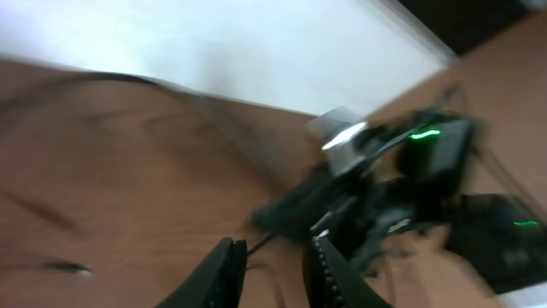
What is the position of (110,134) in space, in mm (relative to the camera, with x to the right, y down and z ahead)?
(-282, -34, 471)

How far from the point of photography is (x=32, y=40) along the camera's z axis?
41.1cm

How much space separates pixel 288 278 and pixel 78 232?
1.264 feet

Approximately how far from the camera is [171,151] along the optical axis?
20.88 inches

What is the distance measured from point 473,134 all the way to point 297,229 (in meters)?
0.173

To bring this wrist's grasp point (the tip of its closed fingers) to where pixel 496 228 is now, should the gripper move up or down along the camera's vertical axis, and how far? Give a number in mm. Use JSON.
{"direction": "down", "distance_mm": 29}

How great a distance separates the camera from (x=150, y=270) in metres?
0.419

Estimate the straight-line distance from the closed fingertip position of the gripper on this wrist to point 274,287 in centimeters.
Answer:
50.1

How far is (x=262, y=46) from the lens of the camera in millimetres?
567

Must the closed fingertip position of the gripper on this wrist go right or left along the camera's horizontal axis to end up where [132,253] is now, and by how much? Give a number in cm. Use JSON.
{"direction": "left", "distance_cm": 21.4}

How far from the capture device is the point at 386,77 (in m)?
0.840

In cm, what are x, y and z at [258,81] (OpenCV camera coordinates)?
(-4.1, -17.5, 66.8)

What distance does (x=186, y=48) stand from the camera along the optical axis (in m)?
0.511

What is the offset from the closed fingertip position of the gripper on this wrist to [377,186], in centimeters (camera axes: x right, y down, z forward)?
(9.5, -0.4, 16.3)

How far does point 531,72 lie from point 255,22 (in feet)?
2.436

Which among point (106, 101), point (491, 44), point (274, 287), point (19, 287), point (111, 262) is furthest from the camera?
point (491, 44)

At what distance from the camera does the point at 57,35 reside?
0.414 m

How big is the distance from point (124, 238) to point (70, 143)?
169mm

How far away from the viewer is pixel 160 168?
1.648 ft

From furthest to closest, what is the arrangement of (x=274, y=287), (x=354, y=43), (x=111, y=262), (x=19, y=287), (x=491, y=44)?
(x=491, y=44) > (x=354, y=43) > (x=274, y=287) > (x=111, y=262) > (x=19, y=287)

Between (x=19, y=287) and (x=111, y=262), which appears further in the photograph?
(x=111, y=262)

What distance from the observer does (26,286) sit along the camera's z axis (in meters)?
0.329

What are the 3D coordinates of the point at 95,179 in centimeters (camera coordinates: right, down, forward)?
(-27.9, 3.8, 42.6)

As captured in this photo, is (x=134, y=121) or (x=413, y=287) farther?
(x=413, y=287)

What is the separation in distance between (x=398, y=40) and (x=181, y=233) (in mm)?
662

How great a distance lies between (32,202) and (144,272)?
0.177 meters

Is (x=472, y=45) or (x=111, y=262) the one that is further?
(x=472, y=45)
